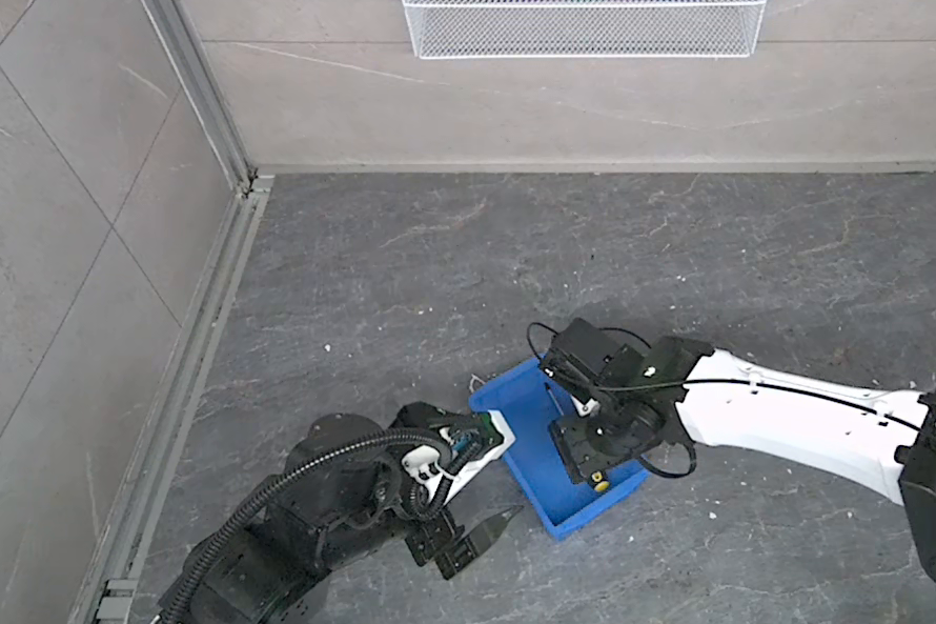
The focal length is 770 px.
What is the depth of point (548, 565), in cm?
84.6
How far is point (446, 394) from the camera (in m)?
0.986
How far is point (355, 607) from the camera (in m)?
0.821
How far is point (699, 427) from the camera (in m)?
0.603
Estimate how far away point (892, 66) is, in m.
1.130
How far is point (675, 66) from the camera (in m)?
1.147
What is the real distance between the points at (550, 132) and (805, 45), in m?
0.401
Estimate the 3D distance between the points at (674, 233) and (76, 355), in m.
0.788
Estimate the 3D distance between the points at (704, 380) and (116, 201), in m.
0.759
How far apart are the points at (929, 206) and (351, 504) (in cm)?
99.3
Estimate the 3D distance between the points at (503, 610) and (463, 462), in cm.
32.5
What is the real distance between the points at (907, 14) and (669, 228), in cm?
44.5
